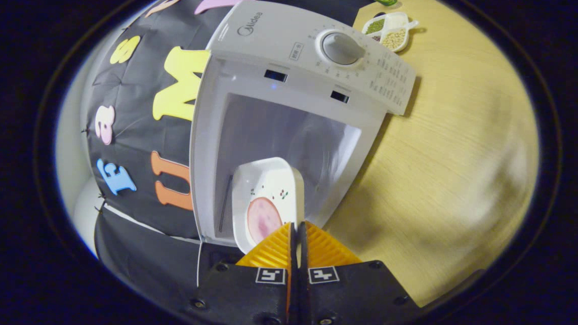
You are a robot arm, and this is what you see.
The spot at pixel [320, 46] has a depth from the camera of 4.1 inches.
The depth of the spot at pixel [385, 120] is 8.3 inches.
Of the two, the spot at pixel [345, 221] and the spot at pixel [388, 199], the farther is the spot at pixel [345, 221].
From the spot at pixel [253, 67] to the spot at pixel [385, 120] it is 8.1 inches.
